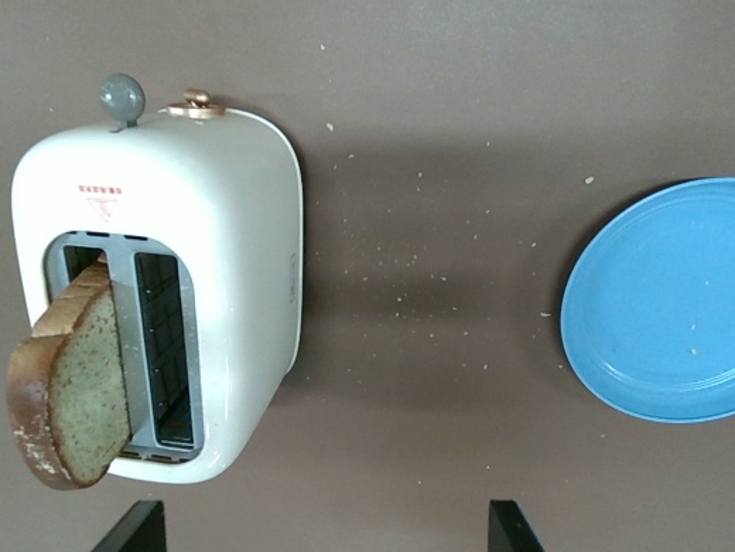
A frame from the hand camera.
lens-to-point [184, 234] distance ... 0.284 m
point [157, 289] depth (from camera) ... 0.324 m
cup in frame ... Nope
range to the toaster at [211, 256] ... 0.290 m
